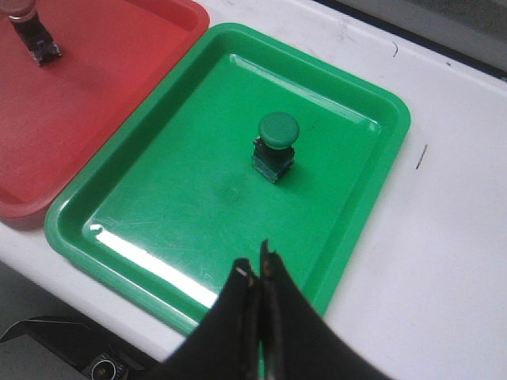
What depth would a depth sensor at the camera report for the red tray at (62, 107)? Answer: 43.4 cm
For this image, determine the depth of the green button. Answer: 35.5 cm
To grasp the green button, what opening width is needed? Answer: 3.6 cm
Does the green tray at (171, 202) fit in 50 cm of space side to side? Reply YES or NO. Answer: YES
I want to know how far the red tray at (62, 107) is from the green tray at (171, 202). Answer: 16.9 cm
